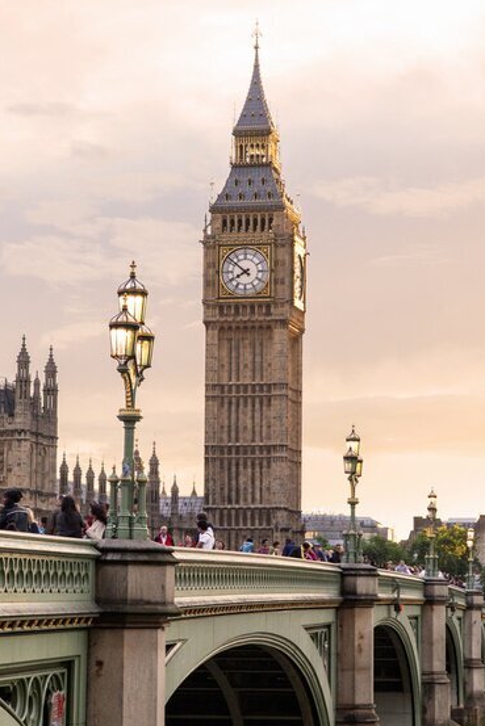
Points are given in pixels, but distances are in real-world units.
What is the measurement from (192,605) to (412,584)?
24.4m

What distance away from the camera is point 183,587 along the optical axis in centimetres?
1926

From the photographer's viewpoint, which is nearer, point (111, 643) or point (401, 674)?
point (111, 643)

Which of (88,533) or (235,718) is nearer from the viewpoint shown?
(88,533)

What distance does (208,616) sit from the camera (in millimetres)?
20447

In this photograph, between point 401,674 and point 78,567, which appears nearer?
point 78,567

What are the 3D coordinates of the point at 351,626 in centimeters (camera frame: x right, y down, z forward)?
(186, 451, 3165)

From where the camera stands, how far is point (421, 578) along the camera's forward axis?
148ft

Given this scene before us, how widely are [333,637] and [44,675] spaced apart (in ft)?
54.0

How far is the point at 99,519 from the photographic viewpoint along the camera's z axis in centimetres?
2034

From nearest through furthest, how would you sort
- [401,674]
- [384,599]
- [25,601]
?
[25,601], [384,599], [401,674]

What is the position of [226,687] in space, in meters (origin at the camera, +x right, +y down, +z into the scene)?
(-0.25, 5.14, 29.39)

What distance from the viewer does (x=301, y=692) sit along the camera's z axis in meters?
28.7

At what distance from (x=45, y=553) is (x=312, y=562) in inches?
562

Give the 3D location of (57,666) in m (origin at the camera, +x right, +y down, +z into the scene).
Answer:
(-1.55, 2.54, 15.51)

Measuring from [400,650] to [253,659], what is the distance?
16.0m

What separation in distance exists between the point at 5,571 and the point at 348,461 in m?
19.4

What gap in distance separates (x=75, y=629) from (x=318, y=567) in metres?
13.4

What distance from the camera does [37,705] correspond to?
15.1m

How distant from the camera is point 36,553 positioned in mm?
14308

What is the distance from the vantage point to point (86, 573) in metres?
16.0

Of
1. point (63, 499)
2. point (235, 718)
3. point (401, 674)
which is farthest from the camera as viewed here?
point (401, 674)

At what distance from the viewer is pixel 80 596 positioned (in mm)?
15788
